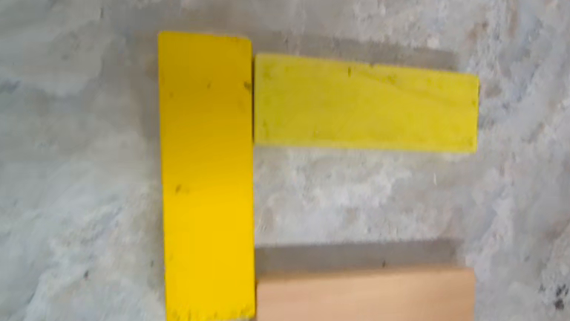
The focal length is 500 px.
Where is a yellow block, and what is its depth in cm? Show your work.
Position in the image: (327, 103)
Edges: (255, 99), (478, 107)
Size in the image = √((478 − 255)² + (107 − 99)²) = 223 px
Actual size ≈ 8.5 cm
Distance = focal length × actual size / size in the image = 500 × 8.5 / 223 = 19.1 cm
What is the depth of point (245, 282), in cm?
16.7
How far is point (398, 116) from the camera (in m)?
0.185
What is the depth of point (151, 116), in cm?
16.4
